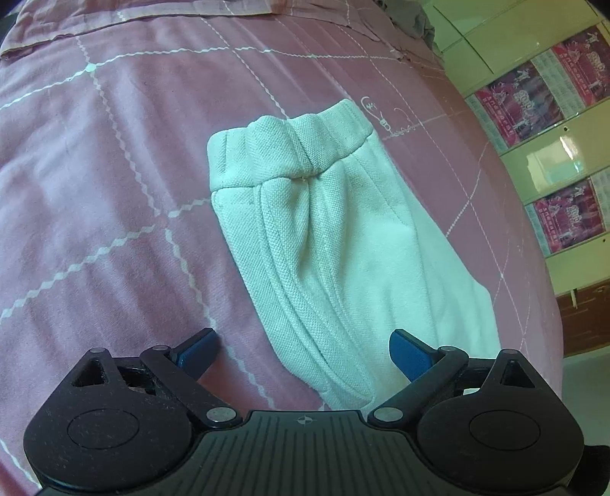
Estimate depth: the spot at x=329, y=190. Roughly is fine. 169 mm
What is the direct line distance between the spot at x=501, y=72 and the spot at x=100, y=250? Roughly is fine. 1936 mm
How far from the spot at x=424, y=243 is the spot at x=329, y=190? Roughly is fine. 154 mm
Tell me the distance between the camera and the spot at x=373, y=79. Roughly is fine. 399 mm
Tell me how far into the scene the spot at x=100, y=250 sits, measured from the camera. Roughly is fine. 113 mm
